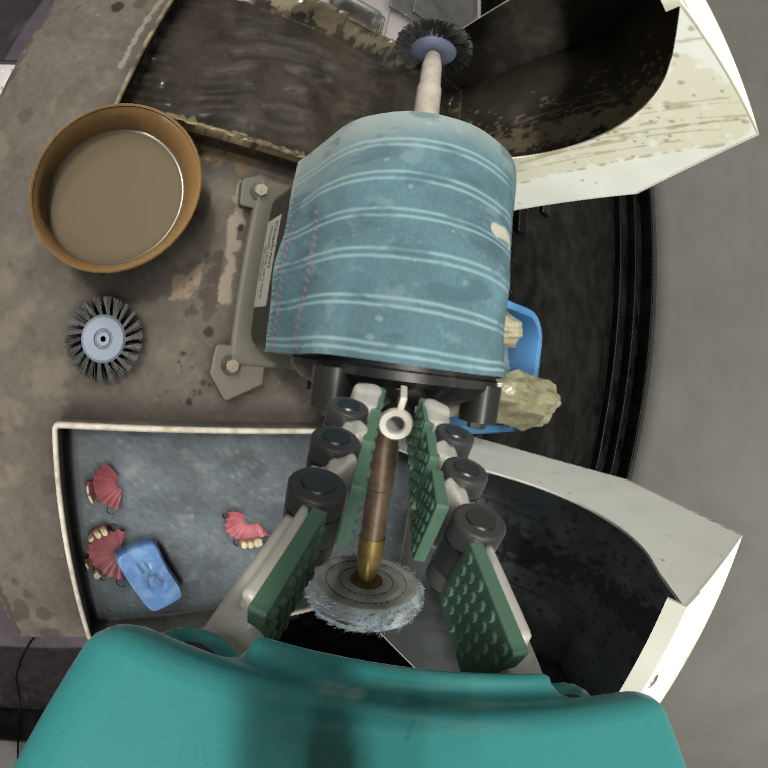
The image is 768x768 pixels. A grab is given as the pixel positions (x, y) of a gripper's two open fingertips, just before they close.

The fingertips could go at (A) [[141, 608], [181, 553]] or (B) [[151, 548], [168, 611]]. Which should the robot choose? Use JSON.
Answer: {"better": "A", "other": "finger_hits_object"}

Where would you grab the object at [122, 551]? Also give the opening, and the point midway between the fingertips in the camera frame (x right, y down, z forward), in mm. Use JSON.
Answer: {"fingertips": [[118, 594], [163, 527]], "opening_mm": 83, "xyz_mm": [-205, 150, 256]}

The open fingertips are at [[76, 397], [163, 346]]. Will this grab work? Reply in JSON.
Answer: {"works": false, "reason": "blocked"}

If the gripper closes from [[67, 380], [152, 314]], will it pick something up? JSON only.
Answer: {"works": true}

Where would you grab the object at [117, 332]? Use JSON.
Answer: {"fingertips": [[56, 360], [151, 315]]}

